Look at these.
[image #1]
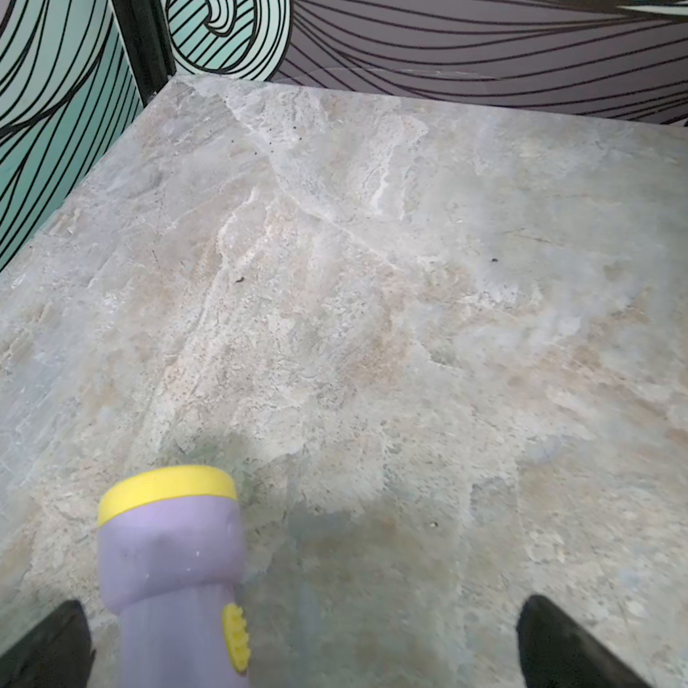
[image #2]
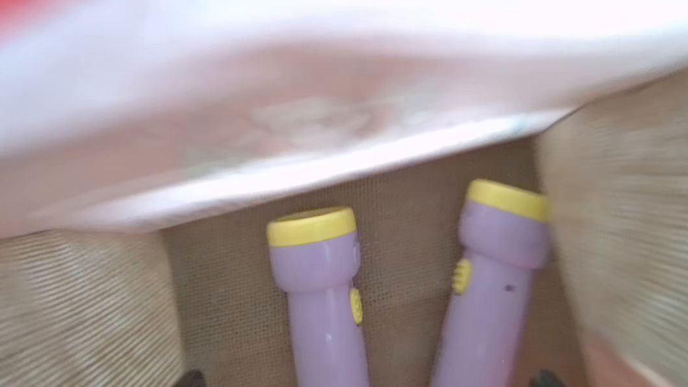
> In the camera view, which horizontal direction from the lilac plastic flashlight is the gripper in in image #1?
right
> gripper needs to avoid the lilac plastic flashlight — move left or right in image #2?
left
